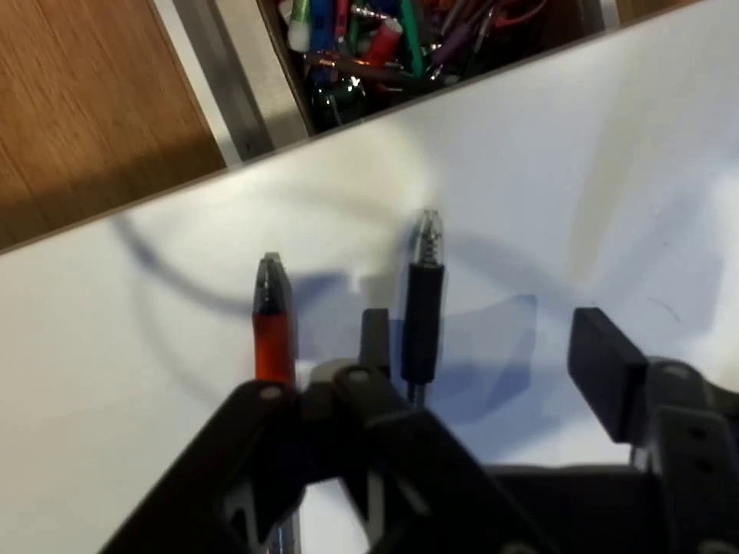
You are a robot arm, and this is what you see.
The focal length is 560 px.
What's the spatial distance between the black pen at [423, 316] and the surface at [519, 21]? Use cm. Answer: Approx. 38.6 centimeters.
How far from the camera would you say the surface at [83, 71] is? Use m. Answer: Approx. 0.808 meters.
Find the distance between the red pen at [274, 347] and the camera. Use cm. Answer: Approx. 16.5 centimeters.
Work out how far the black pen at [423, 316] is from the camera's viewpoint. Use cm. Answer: Approx. 16.9 centimeters.
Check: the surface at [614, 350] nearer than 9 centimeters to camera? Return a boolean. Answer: False
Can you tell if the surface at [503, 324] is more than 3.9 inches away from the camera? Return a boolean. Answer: True
